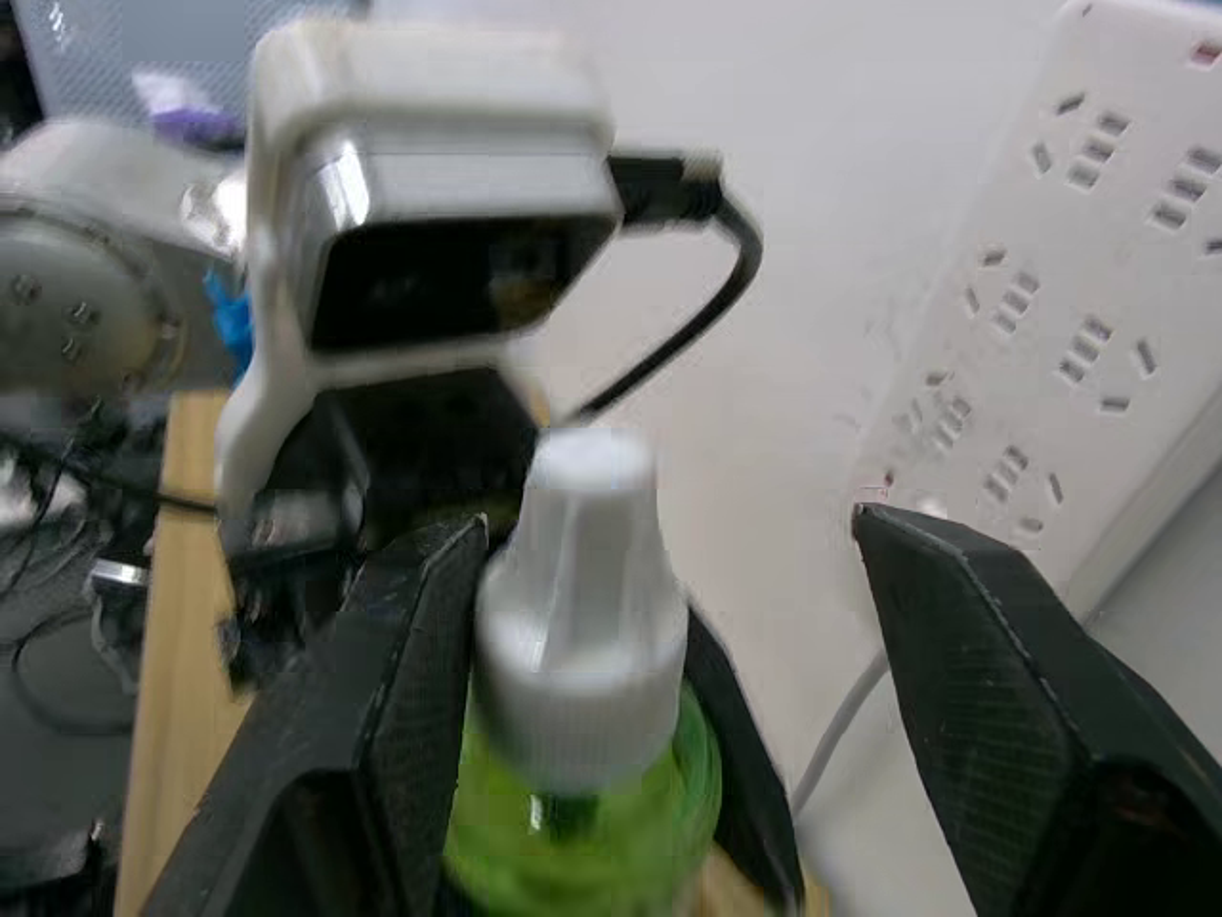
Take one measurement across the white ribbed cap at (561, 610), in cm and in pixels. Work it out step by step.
Physical size ≈ 2.5 cm
Opposite edges: (475, 605), (687, 618)
Size in the image = √((687 - 475)² + (618 - 605)²) = 212 px
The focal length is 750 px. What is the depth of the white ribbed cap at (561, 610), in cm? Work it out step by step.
Distance from the camera = focal length × physical size / size in the image = 750 × 2.5 / 212 = 8.8 cm
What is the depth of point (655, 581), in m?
0.09
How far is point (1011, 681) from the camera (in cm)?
6.7
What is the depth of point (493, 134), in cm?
10.1
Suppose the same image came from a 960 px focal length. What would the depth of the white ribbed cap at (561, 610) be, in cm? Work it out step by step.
Distance from the camera = focal length × physical size / size in the image = 960 × 2.5 / 212 = 11.3 cm
